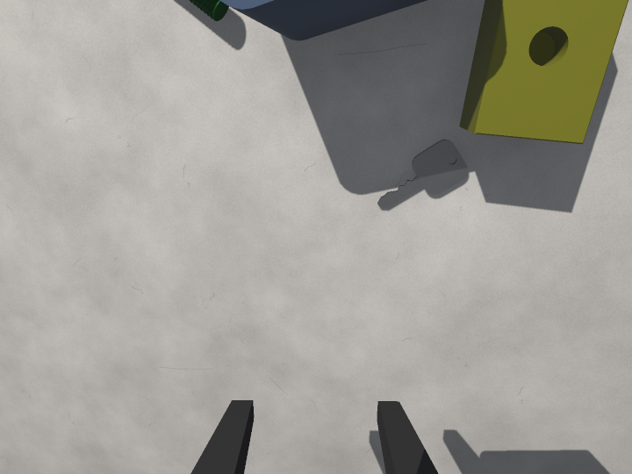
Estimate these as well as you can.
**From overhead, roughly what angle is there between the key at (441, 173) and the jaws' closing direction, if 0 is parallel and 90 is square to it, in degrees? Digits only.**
36

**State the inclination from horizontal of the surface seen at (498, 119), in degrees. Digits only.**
0

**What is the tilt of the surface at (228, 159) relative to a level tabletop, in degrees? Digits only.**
0

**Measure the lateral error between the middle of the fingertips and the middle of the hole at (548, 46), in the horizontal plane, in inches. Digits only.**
5

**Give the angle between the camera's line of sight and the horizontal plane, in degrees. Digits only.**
68

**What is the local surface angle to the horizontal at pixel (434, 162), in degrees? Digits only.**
0

